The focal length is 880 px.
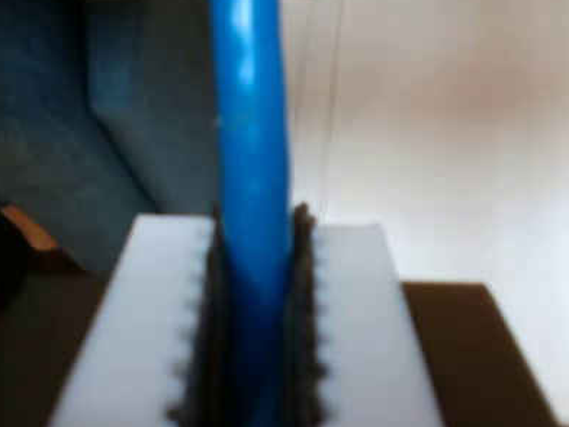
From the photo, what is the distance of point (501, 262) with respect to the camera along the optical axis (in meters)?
1.72

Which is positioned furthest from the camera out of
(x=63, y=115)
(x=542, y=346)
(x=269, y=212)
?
(x=542, y=346)

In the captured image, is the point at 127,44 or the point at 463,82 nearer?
the point at 127,44

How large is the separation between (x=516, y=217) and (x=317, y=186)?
0.40 meters

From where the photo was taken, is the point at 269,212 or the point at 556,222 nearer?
the point at 269,212

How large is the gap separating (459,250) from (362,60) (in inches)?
19.22

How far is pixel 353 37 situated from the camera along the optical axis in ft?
6.47

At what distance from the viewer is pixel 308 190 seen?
184.1 cm

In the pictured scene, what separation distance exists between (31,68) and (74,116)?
88 mm

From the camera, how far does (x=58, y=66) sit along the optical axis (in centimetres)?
113.6

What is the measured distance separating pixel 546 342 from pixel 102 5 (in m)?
1.00

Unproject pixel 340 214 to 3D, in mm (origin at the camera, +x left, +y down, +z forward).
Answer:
(-114, 1, 1809)

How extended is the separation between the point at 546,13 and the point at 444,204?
48.1 cm

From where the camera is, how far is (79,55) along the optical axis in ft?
3.91

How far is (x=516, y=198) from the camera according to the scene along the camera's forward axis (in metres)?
1.76

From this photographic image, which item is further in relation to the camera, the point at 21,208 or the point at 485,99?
the point at 485,99

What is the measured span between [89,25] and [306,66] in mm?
799

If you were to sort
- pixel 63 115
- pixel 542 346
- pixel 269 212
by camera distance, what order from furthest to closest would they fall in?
1. pixel 542 346
2. pixel 63 115
3. pixel 269 212

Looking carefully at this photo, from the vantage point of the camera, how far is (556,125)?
1.80 metres

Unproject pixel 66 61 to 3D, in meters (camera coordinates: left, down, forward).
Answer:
(0.283, -0.196, 1.156)

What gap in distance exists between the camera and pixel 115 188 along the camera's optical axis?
128.4 cm

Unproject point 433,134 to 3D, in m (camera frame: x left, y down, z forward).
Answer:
(-0.309, -0.164, 1.846)

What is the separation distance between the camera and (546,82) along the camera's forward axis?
1843 millimetres
